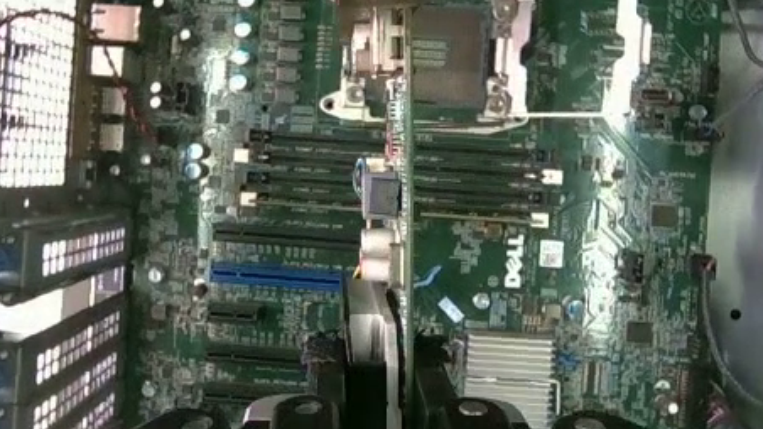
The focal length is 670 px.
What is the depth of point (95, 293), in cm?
29.8
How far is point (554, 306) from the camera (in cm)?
32.7
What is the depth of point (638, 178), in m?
0.33
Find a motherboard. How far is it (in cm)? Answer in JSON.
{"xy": [559, 92], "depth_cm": 32.9}
